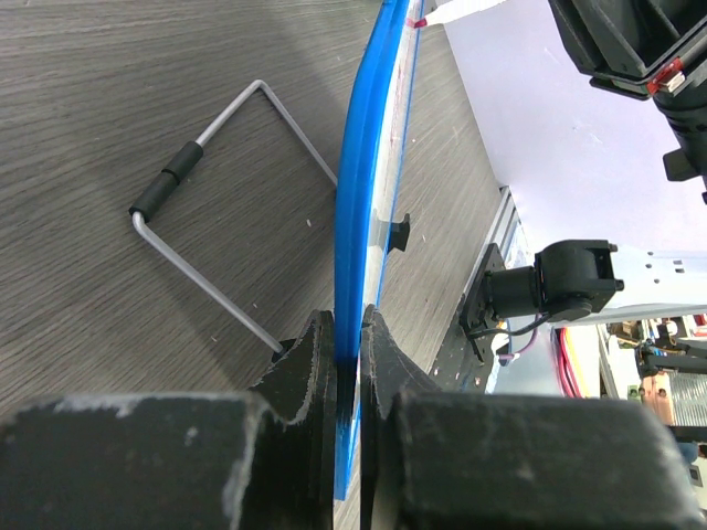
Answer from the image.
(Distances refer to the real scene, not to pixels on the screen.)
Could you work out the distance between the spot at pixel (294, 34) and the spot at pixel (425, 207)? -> 230 millimeters
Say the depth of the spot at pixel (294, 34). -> 332 millimeters
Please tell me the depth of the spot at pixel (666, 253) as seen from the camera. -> 479 millimeters
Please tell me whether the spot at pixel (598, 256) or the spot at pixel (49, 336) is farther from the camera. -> the spot at pixel (598, 256)
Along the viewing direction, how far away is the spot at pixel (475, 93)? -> 727 millimeters
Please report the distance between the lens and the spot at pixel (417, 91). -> 531 millimeters
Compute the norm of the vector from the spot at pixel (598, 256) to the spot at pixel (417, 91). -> 289 millimeters
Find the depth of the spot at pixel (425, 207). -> 488 millimeters
